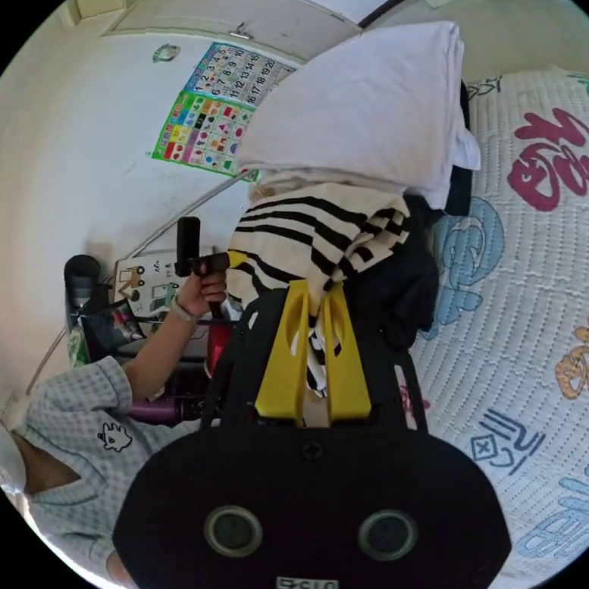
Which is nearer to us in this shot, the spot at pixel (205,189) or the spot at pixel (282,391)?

the spot at pixel (282,391)

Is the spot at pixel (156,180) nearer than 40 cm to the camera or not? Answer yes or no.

no

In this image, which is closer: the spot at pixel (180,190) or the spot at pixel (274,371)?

the spot at pixel (274,371)

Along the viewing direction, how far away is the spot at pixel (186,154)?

100.5 cm

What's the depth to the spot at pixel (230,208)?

121.1 cm

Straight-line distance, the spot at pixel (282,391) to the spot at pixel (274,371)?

0.8 cm

